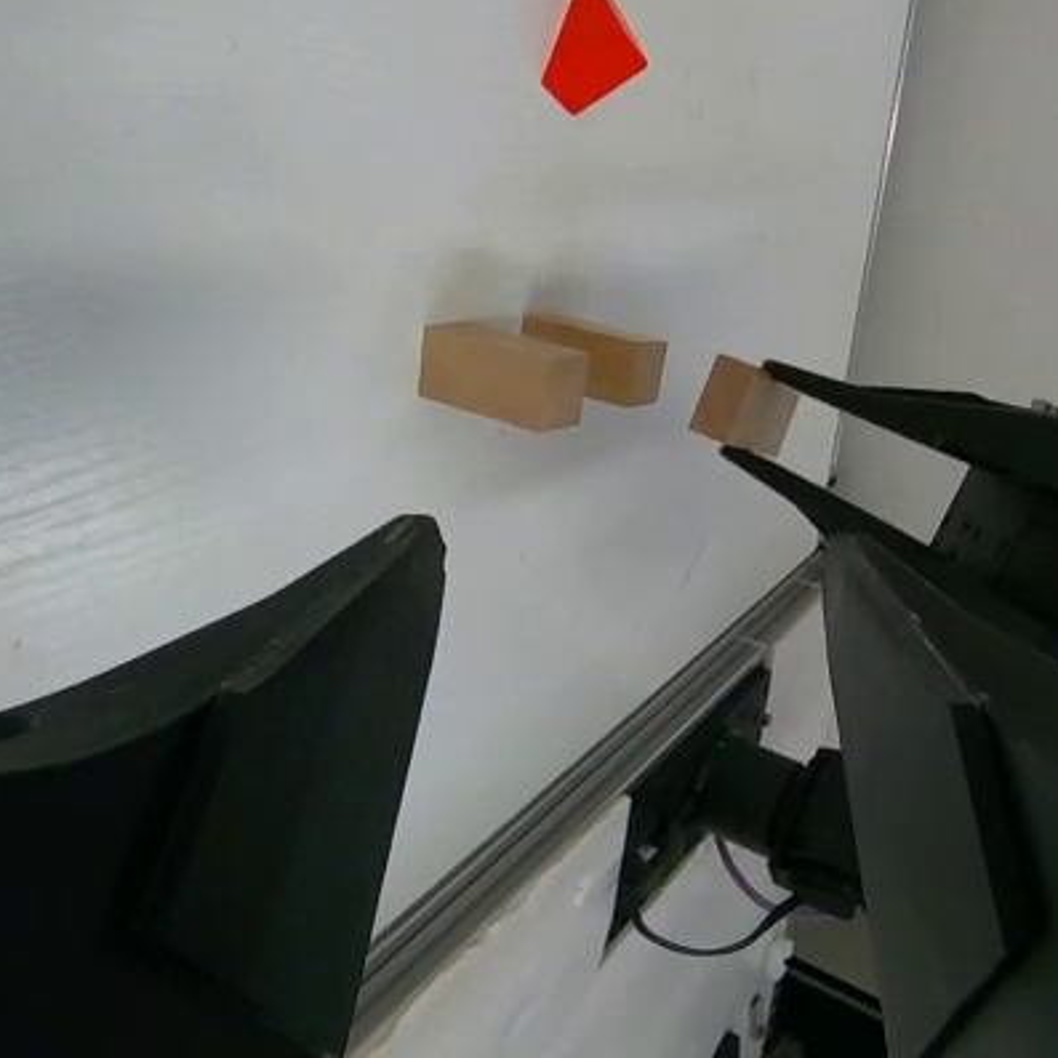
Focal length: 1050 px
Going from the red block at (x=595, y=57) to the long tan wooden block at (x=489, y=371), what are the camera-frame left/right, up/down and forward/back distances? Measure in millimeters.

left: 32, down: 112, back: 32

Is the long tan wooden block at (x=489, y=371) narrow enough to be grasped by fingers that can open only to 10 mm?

nope

